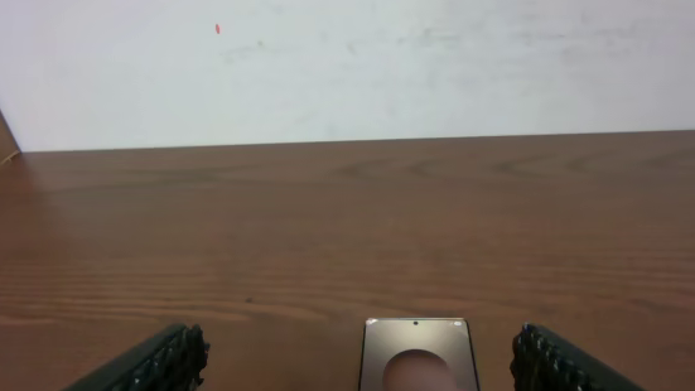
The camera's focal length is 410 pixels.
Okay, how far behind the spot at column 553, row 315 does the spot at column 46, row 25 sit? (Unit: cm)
around 25.0cm
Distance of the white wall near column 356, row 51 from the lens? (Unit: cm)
around 55.3cm
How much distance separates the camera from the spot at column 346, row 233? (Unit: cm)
around 41.5cm
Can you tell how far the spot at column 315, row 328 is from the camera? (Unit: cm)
around 31.1cm
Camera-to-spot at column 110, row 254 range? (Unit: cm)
around 41.0cm
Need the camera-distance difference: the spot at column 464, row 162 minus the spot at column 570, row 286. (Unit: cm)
around 20.8cm
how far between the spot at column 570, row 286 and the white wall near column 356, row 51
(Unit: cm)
around 39.0cm
